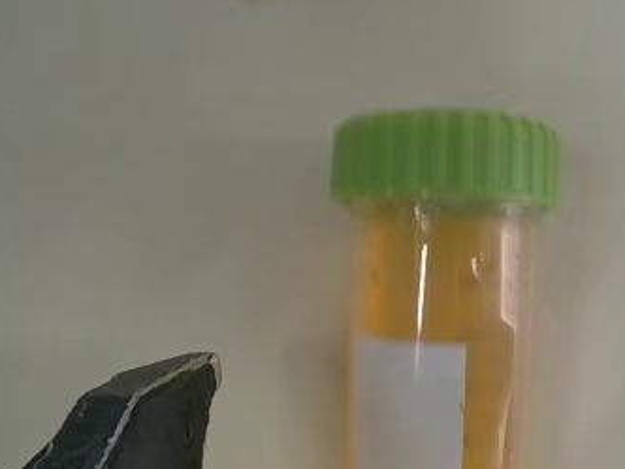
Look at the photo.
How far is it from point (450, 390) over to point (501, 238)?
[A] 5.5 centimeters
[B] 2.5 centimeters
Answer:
B
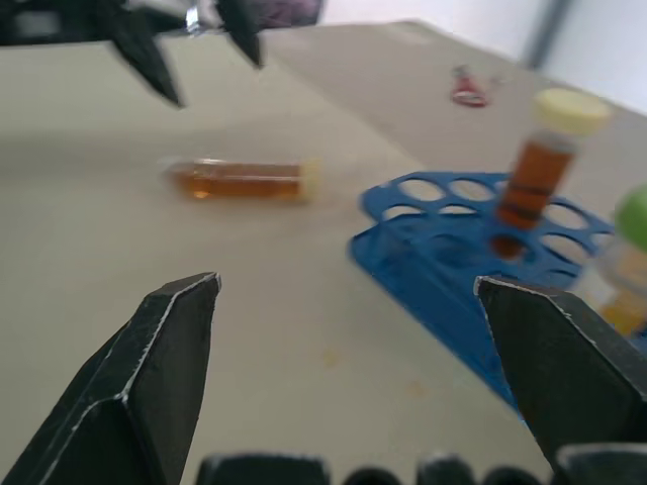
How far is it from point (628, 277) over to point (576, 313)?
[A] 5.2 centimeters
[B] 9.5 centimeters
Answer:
B
